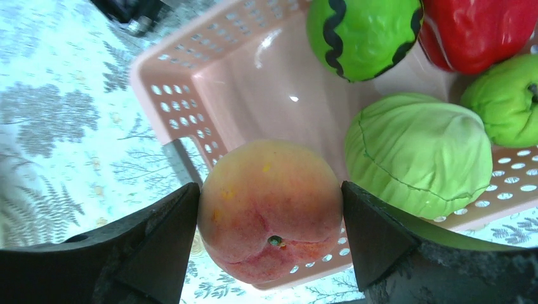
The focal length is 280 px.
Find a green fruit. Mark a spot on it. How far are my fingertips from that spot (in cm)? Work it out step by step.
Where the fingertips would meet: pixel (270, 188), depth ≈ 14.9 cm
Green fruit: pixel (361, 31), depth ≈ 17.5 cm
Ahead = object depth − fingertip depth = 17.5 − 14.9 = 2.6 cm
Right of the fingertips ≈ 5.8 cm
Down from the fingertips ≈ -9.8 cm
Straight-line distance = √(ahead² + right² + down²) = √(2.6² + 5.8² + (-9.8)²) = 11.7 cm
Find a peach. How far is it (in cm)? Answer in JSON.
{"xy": [269, 210], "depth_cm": 11.8}
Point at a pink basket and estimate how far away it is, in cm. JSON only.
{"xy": [234, 85], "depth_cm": 27.1}
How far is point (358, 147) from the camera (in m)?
0.20
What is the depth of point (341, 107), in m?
0.26
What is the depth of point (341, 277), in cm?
30.0
